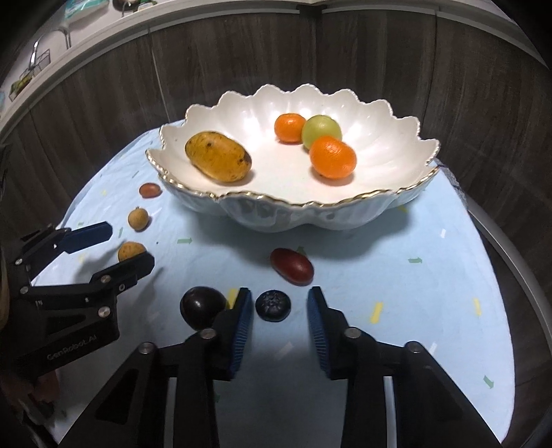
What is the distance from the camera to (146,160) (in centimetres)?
27.9

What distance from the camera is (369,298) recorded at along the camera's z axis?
0.129m

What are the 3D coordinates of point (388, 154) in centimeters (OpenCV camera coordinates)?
(12.4, -9.4, 20.3)

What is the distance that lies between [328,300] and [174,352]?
98 millimetres

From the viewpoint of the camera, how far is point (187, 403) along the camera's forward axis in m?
0.043

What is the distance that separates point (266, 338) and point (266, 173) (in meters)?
0.162

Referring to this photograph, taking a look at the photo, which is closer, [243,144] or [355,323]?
[355,323]

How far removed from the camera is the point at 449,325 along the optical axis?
0.342ft

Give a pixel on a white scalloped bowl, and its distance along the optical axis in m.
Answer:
[311,217], 0.116 m

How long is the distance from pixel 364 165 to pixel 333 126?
0.056 m

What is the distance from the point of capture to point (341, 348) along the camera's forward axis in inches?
2.78

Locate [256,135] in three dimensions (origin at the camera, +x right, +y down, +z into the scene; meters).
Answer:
(-0.031, -0.143, 0.274)

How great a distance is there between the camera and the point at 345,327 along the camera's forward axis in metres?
0.081

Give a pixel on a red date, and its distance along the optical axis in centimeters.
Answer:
[292,266], 13.7 centimeters

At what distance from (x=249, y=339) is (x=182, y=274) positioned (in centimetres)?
7.3

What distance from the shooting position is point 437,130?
269 millimetres

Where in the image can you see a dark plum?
(201, 306)

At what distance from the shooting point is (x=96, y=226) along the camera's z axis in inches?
5.36

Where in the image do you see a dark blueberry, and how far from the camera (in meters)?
(273, 305), 0.122 meters

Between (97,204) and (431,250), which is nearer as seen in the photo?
(431,250)

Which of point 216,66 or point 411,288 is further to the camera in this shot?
point 216,66
